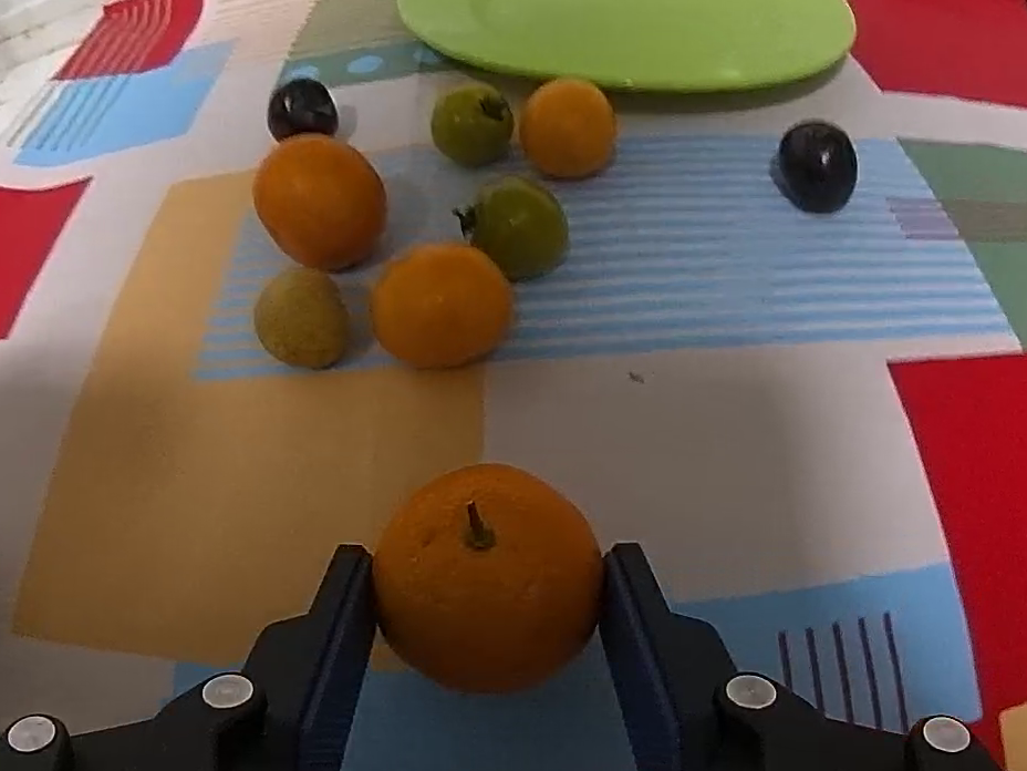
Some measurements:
how far away is the yellow-green lemon from the camera in this shot
(Unit: m) Answer: Around 0.170 m.
How wide does the orange measure? (Unit: m) Answer: Around 0.036 m.
Which of the orange and the green plate is at the greater distance from the camera? Answer: The green plate.
